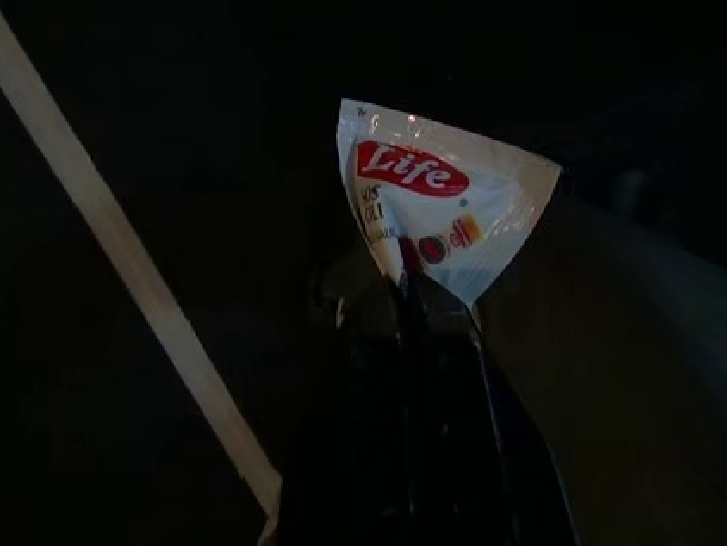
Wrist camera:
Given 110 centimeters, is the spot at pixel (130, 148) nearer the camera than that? yes
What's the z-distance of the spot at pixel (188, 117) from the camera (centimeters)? 52.9 centimeters
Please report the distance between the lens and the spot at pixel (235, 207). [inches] 21.8 inches
